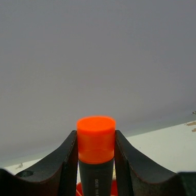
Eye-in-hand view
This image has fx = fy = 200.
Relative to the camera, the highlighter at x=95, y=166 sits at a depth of 0.14 meters.
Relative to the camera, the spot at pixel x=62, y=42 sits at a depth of 0.34 meters.
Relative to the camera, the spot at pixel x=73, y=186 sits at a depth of 0.11 meters.
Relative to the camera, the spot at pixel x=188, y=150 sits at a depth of 0.41 meters.
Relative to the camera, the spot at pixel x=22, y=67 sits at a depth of 0.35 meters.
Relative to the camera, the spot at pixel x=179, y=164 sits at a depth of 0.38 meters.
